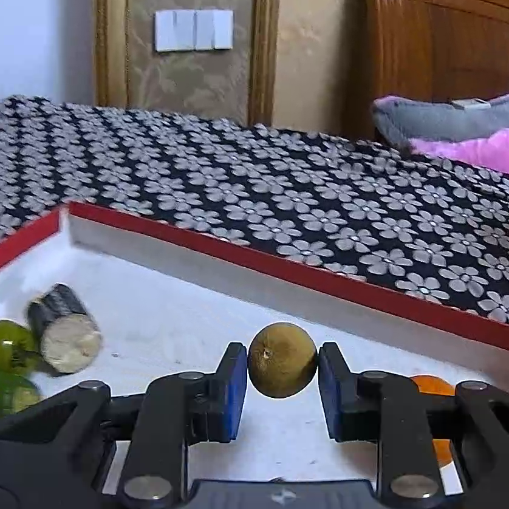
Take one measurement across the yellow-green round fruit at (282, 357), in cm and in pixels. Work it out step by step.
Actual size ~ 2.3 cm
Opposite edges: (282, 322), (282, 397)
Apparent size = 397 - 322 = 75 px
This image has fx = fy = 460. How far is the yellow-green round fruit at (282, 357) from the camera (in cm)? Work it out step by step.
Depth = focal length * actual size / apparent size = 460 * 2.3 / 75 = 14.1 cm
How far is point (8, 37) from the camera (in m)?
0.780
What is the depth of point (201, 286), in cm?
27.5
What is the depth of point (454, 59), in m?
1.130
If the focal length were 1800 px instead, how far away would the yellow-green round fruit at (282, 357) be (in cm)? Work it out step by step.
Depth = focal length * actual size / apparent size = 1800 * 2.3 / 75 = 55.2 cm
